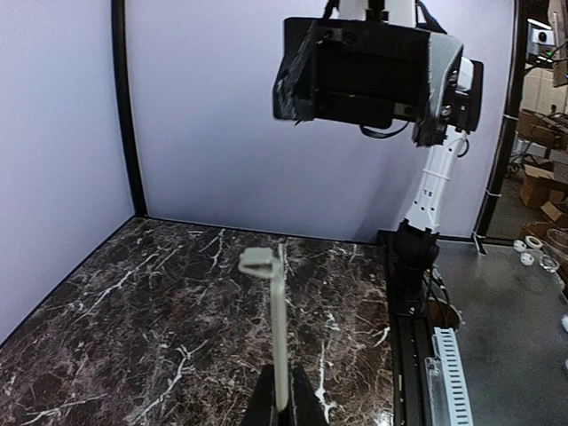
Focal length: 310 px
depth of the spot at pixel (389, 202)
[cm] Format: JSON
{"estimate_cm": 75.5}

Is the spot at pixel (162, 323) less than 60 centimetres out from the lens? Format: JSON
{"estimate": true}

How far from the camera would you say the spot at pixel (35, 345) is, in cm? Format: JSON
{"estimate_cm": 41.2}

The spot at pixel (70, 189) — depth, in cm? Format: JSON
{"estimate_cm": 62.4}

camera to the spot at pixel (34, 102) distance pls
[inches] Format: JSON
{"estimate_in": 18.6}

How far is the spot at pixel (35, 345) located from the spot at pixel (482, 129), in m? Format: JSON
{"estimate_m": 1.072}

